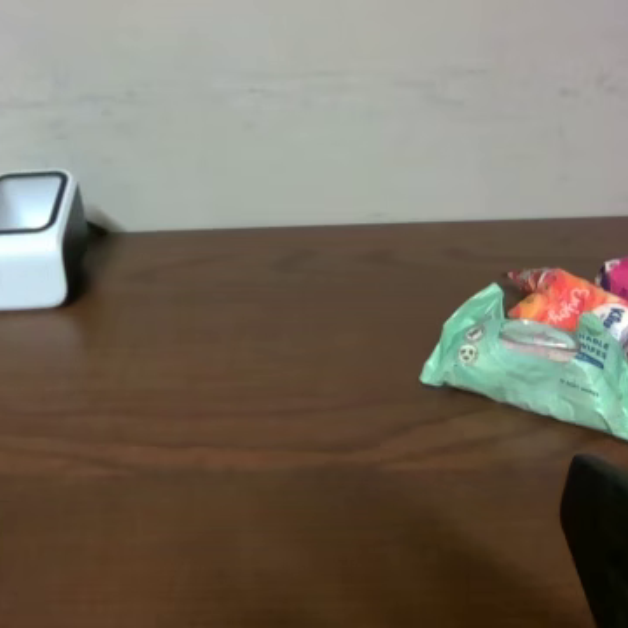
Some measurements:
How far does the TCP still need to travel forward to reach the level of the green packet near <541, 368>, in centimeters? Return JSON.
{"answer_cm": 22.0}
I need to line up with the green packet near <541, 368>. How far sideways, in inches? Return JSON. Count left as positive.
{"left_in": -6.4}
